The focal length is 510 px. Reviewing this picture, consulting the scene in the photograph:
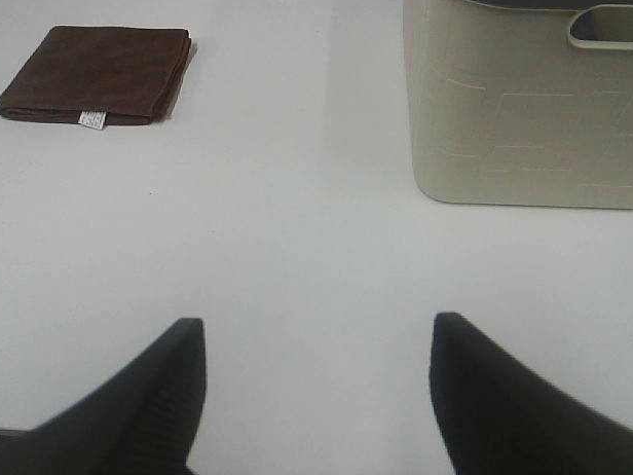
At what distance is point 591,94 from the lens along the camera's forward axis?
0.340 m

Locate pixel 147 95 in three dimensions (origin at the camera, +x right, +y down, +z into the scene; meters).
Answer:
(-0.175, -0.147, 0.529)

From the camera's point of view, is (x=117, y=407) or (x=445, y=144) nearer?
(x=117, y=407)

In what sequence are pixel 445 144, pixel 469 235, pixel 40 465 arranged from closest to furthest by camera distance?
pixel 40 465 < pixel 445 144 < pixel 469 235

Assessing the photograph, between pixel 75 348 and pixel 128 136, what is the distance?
228mm

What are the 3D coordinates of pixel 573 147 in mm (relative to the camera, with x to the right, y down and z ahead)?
(192, -67, 385)

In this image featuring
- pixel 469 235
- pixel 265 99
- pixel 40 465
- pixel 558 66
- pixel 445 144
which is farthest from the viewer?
pixel 265 99

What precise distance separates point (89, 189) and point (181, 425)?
1.393 feet

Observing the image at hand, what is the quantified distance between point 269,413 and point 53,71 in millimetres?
438

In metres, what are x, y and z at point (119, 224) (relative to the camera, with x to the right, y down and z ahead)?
(-0.172, -0.011, 0.452)

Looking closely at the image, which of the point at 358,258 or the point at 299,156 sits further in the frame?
the point at 299,156

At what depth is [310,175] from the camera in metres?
0.486

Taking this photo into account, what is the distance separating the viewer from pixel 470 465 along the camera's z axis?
0.327ft

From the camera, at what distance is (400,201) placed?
46.6cm

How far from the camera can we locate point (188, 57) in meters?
0.599

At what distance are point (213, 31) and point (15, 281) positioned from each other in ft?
1.243

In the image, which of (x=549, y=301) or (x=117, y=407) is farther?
(x=549, y=301)

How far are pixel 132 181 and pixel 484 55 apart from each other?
0.327m

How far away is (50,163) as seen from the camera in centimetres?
49.5

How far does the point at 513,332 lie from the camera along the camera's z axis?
1.271 ft

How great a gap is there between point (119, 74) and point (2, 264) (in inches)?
9.34

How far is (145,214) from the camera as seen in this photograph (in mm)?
458

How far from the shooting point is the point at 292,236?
442 millimetres
